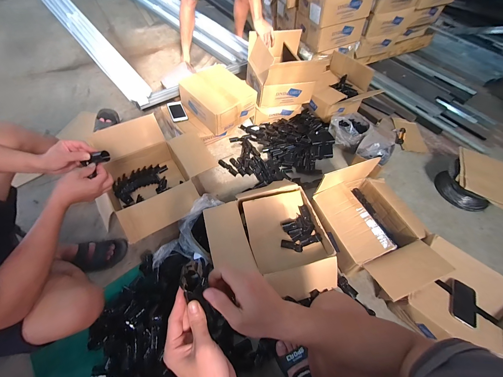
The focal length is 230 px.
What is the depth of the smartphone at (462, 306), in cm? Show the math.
Opposite edges: (453, 279), (475, 327)
True size parallel to the image plane ≈ 17.4 cm
Apparent size = √((475 - 453)² + (327 - 279)²) = 53 px
Distance from the camera = focal length · true size / apparent size = 230 · 17.4 / 53 = 75.5 cm
